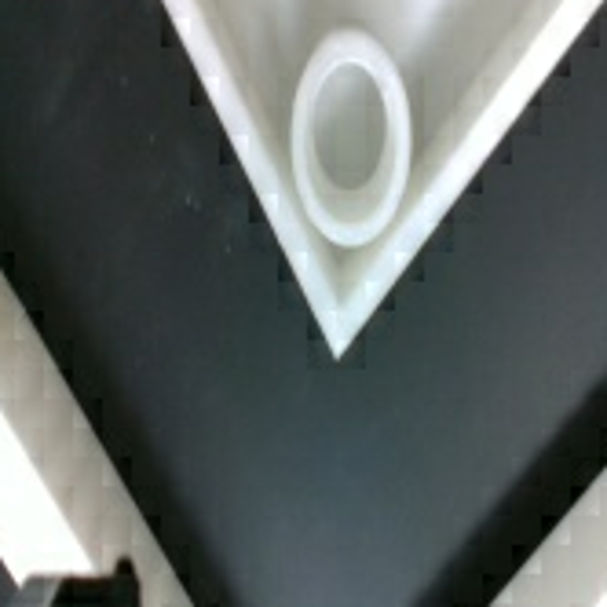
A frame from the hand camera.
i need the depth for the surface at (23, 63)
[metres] It's roughly 0.179 metres from the lens.
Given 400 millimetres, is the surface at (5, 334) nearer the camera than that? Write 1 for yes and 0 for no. 1
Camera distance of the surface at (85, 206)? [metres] The depth is 0.185 metres.
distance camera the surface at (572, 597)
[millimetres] About 178 millimetres.
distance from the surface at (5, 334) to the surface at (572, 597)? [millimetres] Close to 179 millimetres.
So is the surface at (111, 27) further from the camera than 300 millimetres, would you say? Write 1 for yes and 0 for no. 0
